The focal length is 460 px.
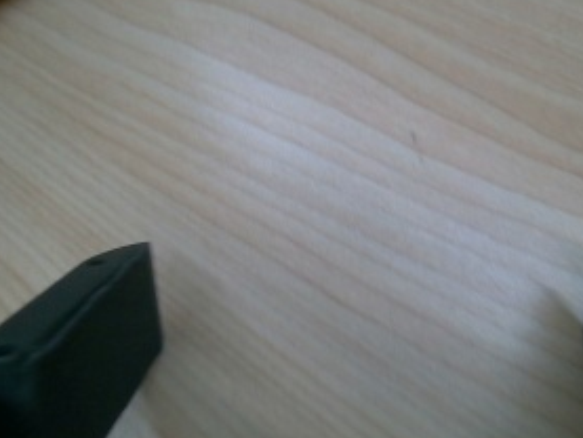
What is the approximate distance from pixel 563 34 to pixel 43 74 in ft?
0.51

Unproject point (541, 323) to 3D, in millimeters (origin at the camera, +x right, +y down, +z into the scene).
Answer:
(55, 23, 95)

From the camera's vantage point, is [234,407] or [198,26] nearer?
[234,407]

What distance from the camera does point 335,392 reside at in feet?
0.31

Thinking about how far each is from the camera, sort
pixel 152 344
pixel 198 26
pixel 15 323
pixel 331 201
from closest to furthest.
1. pixel 15 323
2. pixel 152 344
3. pixel 331 201
4. pixel 198 26

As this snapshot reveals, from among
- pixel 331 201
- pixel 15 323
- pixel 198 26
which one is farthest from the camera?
pixel 198 26

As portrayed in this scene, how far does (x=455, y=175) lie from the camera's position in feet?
0.37

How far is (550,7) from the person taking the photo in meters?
0.14

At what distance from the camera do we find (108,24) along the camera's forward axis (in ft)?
0.49

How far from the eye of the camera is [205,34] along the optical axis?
5.63 inches

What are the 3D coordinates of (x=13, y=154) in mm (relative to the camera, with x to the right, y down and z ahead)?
(-73, -17, 128)

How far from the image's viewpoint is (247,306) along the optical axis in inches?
4.07

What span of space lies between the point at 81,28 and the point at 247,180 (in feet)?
0.26

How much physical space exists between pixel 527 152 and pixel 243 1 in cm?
9.9

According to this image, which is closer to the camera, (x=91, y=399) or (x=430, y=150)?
(x=91, y=399)

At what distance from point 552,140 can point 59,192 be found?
0.13 metres

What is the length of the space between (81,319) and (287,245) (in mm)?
53

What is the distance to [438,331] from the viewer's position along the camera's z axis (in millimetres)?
97

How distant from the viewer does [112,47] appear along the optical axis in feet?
0.47

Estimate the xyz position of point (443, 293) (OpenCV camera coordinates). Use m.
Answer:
(0.034, 0.017, 0.100)

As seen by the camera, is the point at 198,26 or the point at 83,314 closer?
the point at 83,314

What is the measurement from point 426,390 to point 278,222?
0.166 ft

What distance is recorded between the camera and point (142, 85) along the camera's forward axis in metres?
0.14
